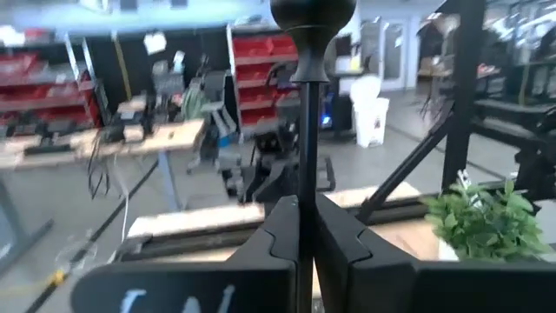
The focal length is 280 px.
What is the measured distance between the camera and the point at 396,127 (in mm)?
3829

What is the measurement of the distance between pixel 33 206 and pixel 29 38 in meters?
1.988

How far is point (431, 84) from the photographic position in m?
4.185

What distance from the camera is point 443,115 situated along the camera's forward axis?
22.50 inches

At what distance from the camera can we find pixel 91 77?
3.342 meters

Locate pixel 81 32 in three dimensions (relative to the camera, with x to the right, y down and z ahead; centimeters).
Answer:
(-233.7, -148.4, 326.4)

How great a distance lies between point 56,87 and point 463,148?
13.737 feet

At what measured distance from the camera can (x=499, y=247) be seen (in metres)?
0.377

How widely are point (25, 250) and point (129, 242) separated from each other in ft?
7.144

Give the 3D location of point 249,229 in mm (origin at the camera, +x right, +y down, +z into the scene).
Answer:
(-67, 156, 619)

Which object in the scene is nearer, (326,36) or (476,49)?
(326,36)

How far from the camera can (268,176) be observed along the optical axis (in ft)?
1.226

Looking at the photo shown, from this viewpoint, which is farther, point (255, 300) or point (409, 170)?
point (409, 170)

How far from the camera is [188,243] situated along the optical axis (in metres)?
0.589

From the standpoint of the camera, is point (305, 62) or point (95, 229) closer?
point (305, 62)

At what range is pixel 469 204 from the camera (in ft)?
1.389

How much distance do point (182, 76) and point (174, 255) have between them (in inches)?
128.68

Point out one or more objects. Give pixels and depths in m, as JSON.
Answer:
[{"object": "slim black candle stick holder", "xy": [306, 122], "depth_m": 0.090}]
